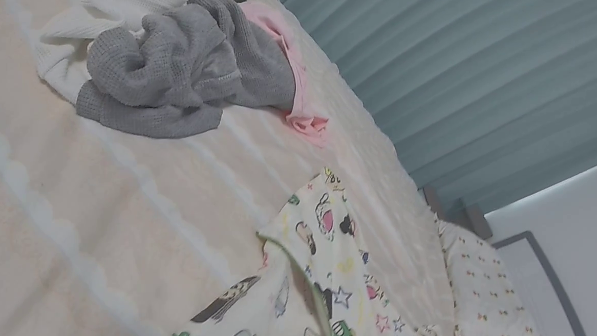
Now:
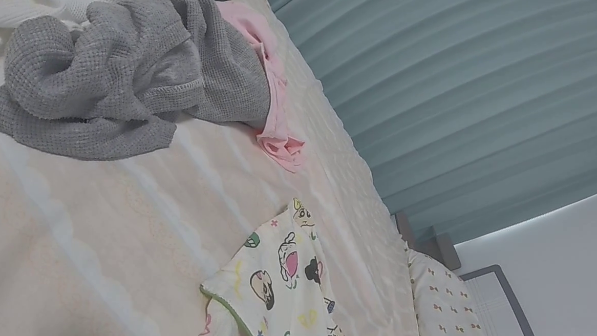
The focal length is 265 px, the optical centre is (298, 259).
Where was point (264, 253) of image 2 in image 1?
[304, 210]
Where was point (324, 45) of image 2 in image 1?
[336, 29]
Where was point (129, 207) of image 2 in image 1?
[197, 172]
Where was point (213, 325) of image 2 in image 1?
[269, 260]
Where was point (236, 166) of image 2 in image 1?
[272, 142]
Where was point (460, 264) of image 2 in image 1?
[491, 233]
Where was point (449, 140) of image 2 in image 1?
[469, 109]
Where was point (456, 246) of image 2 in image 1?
[486, 216]
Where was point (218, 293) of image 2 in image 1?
[272, 236]
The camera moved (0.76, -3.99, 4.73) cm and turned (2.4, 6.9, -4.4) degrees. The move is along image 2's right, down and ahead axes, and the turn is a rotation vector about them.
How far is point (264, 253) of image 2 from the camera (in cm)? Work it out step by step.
Match in image 1: (304, 210)
Lens distortion: small
With the camera's turn undone = (304, 210) rotated by (-2.4, -6.9, 4.4) degrees = (275, 221)
Disparity in y = 221 - 253 = -32 px
Pixels from centre = 221 - 259 = -38 px
Depth = (focal length * move down - pixels from centre * move ahead) / disparity = (265 * (-3.99) - (-38) * 4.73) / (-32) = (-1057.35 - (-179.74)) / (-32) = -877.61 / (-32) = 27.4 cm
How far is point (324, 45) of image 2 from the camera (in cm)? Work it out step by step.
Match in image 1: (336, 29)
Lens distortion: too large to triangulate
Estimated depth ~ 105.8 cm
